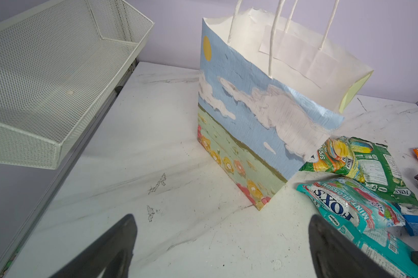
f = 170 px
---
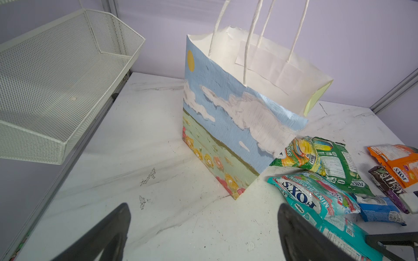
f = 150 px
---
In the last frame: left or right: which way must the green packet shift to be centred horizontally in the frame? Left.
